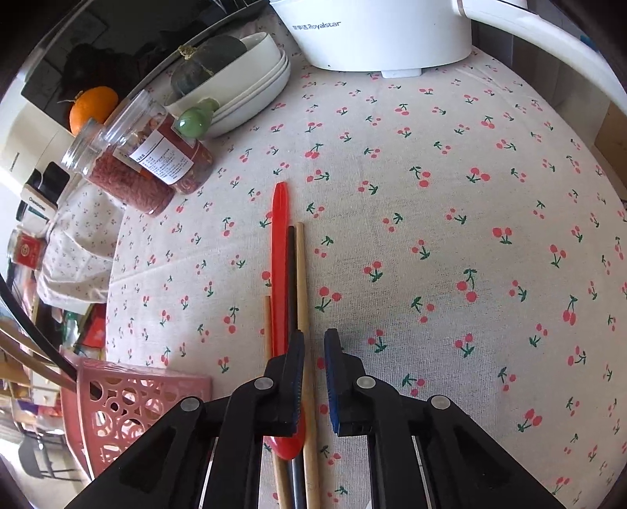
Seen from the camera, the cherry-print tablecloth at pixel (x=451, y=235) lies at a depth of 0.121 meters.
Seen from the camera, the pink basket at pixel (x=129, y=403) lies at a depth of 0.086 meters.
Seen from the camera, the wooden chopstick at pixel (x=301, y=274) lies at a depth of 0.144 meters.
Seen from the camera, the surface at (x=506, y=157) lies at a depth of 0.116 meters.
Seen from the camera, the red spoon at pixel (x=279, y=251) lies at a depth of 0.154 meters.
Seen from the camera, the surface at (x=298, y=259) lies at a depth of 0.148 meters.
